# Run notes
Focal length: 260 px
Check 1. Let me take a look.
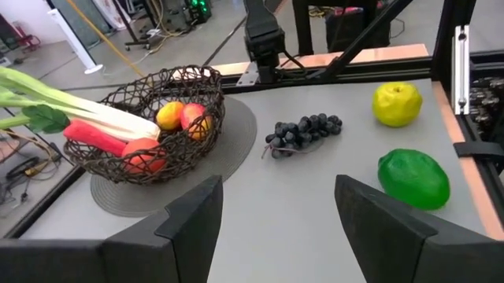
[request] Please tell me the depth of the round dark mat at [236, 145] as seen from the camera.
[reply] I'd say 0.50 m.
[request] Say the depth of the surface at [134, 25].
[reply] Its depth is about 4.92 m.
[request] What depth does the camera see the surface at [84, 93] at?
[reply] Roughly 3.59 m.
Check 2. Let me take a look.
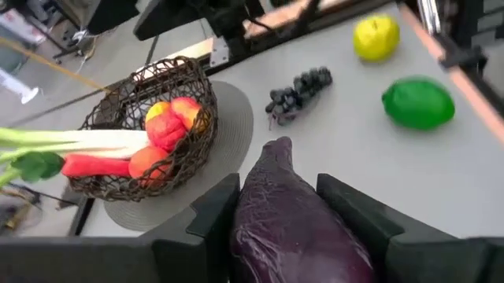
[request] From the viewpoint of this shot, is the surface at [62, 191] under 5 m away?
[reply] yes
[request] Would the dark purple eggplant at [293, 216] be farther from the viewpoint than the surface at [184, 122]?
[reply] no
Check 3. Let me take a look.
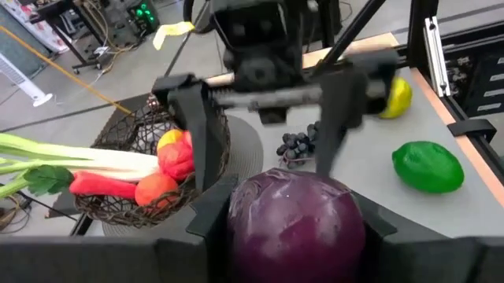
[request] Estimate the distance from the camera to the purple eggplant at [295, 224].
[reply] It's about 0.06 m away.
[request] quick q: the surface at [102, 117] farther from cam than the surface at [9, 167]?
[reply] yes
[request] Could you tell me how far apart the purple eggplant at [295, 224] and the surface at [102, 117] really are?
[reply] They're about 3.37 m apart.
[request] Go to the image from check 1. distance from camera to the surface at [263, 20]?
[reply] It's about 0.55 m away.
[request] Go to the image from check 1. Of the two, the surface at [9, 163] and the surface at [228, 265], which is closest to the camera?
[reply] The surface at [228, 265].
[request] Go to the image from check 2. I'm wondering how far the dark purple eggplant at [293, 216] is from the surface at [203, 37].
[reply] Straight line: 2.91 m.
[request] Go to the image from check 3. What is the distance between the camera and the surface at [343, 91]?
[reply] The depth is 0.16 m.
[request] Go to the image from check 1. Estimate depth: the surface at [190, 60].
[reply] 3.47 m from the camera.
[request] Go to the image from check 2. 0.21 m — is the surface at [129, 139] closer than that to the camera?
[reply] no
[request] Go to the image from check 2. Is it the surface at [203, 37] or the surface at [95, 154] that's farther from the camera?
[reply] I'd go with the surface at [203, 37].
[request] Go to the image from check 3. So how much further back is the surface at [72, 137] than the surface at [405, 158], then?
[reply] The surface at [72, 137] is farther by 2.46 m.
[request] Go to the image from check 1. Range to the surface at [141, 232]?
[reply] 0.06 m or so.
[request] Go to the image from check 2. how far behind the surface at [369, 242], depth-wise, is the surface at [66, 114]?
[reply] About 2.94 m.
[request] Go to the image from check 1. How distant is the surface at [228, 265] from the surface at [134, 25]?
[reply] Just about 5.69 m.
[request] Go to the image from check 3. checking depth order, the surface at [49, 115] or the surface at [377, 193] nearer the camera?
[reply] The surface at [377, 193] is the nearer one.
